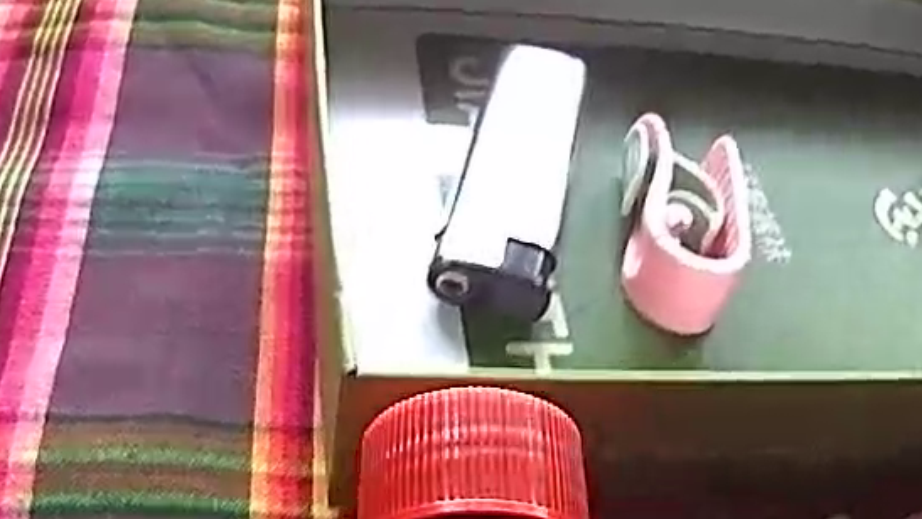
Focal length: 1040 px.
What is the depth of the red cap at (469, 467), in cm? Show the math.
True size ≈ 2.6 cm
Edges: (357, 470), (583, 464)
Size in the image = √((583 - 357)² + (470 - 464)²) = 226 px
Depth = focal length · true size / size in the image = 1040 · 2.6 / 226 = 12.0 cm
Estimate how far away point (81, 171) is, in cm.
20.8
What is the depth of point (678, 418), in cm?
15.4
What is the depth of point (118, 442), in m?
0.169
